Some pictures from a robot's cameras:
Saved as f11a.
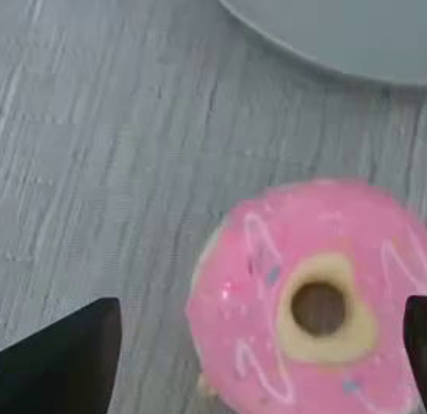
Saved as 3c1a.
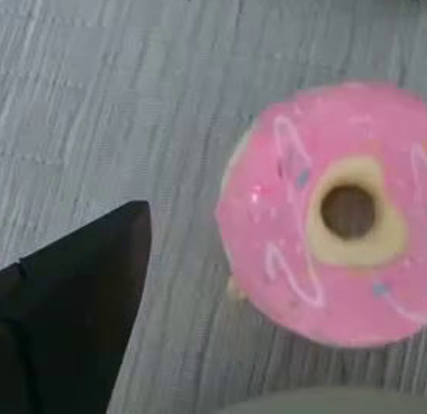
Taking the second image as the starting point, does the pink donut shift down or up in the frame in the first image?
down
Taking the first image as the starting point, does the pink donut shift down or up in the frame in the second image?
up
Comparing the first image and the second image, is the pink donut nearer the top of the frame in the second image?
yes
